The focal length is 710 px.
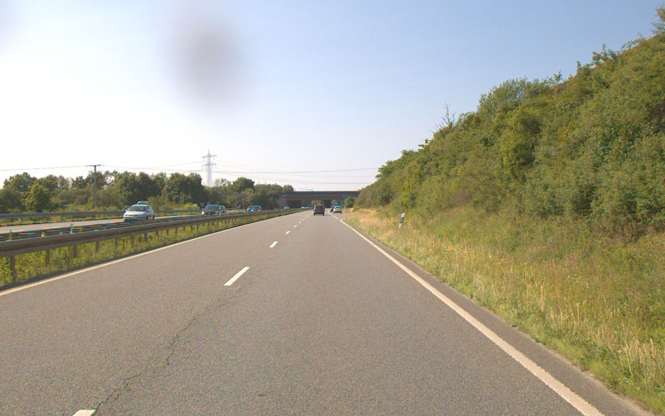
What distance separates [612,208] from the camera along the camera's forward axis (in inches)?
612

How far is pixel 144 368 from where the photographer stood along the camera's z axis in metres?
6.52

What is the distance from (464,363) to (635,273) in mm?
7412

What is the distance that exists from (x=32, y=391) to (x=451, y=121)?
51173mm

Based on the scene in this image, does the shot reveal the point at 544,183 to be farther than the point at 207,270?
Yes

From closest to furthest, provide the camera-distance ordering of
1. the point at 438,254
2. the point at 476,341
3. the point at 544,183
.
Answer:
the point at 476,341 < the point at 438,254 < the point at 544,183

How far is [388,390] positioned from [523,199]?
757 inches

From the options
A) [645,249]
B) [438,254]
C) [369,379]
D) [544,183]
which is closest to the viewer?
[369,379]

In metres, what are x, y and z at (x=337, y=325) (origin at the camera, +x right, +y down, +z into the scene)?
(0.06, 1.41, 8.92)

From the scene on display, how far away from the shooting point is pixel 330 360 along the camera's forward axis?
694 centimetres

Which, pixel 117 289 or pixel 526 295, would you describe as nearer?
pixel 526 295

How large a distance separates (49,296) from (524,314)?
7577mm

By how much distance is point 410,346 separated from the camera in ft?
25.2

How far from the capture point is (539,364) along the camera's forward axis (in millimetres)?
6792

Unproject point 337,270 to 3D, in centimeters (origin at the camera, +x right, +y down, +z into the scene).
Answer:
(12, 137, 1621)

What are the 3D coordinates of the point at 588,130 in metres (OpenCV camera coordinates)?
(7.37, -2.13, 20.26)

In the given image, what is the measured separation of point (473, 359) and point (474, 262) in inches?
336

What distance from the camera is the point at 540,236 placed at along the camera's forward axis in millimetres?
20153

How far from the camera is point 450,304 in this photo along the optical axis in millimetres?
10789

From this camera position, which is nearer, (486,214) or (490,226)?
(490,226)

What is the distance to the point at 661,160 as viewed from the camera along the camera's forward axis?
1550 centimetres

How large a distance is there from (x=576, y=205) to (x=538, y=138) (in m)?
7.24

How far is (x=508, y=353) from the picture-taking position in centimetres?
731
